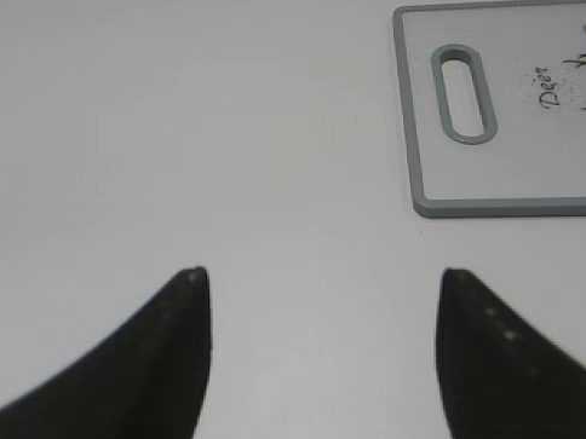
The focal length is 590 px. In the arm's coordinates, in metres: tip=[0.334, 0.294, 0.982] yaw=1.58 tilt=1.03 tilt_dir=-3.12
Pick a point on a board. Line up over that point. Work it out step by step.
Board: at (555, 151)
Spot straight below the gripper: below the picture
Gap right in the picture ≈ 0.161 m
Gap up in the picture ≈ 0.215 m
Picture right, in the arm's axes = (cos(yaw), sin(yaw)) = (cos(1.58), sin(1.58)) = (-0.009, 1.000)
Picture up, in the arm's axes = (-sin(yaw), cos(yaw)) = (-1.000, -0.009)
Move = gap right × picture right + gap up × picture up = 0.161 × (-0.009, 1.000) + 0.215 × (-1.000, -0.009) = (-0.216, 0.159) m
Goal = tip + move = (0.334, 0.294) + (-0.216, 0.159) = (0.118, 0.453) m
Length of the move = √((-0.216)² + 0.159²) = 0.268 m
Lined up already (within 0.02 m)? 0.268 ≥ 0.02, so no
